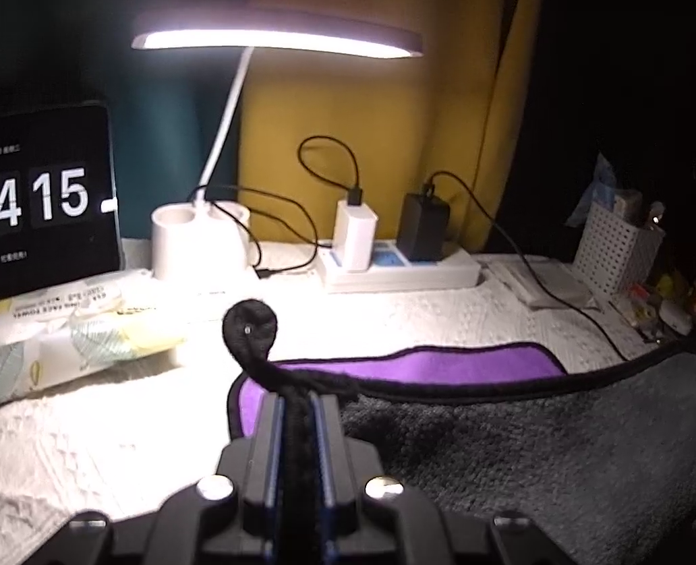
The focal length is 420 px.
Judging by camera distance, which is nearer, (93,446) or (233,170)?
(93,446)

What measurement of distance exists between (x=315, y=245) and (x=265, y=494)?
0.400 m

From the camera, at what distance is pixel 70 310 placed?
0.844 feet

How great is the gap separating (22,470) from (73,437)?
4.3 centimetres

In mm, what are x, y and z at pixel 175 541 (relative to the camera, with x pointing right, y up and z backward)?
(-28, -44, -56)

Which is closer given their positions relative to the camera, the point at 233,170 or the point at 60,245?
the point at 60,245

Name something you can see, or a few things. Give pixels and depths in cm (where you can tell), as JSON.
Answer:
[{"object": "pale leaf-print wipes pack", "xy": [62, 343], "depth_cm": 21.9}, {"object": "power strip", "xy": [399, 272], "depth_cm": 43.4}, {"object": "tablet clock", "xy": [5, 215], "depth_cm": 27.9}, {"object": "towel", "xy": [534, 458]}, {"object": "lit desk lamp", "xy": [278, 40]}]

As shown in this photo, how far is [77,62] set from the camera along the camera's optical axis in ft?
0.991

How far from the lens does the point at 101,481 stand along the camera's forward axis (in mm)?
190

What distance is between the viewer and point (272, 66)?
363 mm

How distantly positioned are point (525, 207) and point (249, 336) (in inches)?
20.45

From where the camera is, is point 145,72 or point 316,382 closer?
point 316,382

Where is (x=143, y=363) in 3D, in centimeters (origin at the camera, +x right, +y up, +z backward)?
(-15.3, -6.0, -28.0)

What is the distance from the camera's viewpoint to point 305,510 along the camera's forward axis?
0.310 ft

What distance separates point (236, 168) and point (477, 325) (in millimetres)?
302

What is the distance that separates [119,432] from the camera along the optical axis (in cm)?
22.4

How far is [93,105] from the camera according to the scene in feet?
1.059

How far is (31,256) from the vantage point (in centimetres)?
29.7
